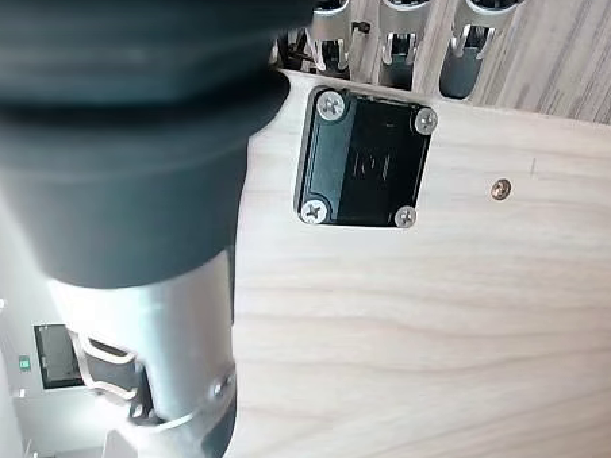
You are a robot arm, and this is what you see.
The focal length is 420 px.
Of point (508, 338) and point (88, 127), the camera is farther from point (508, 338).
The distance between the camera and point (563, 422) comes out to 265 mm.
Point (239, 396) sits 199 mm from the camera.
Measured from the camera, point (73, 314) is 73 mm away.
Straight-line distance, point (508, 338) to point (239, 396): 148 mm.
